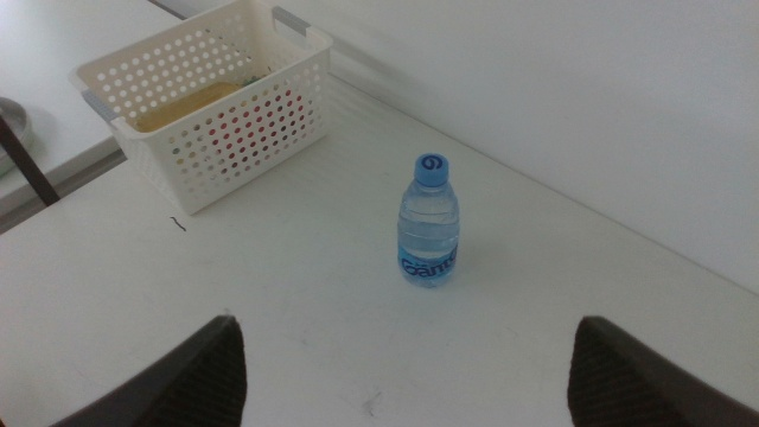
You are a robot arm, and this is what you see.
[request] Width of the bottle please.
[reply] About 59 mm.
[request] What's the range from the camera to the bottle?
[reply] About 506 mm.
